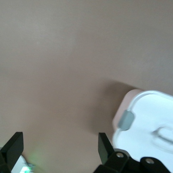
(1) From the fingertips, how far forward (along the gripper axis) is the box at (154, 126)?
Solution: approx. 26.9 cm
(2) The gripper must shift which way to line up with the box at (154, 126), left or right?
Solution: right
